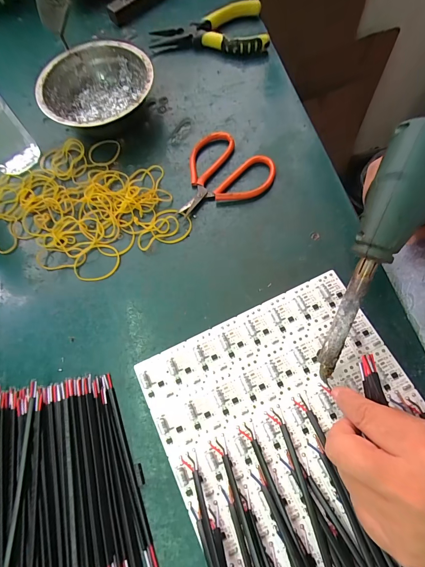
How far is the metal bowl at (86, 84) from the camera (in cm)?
33.1
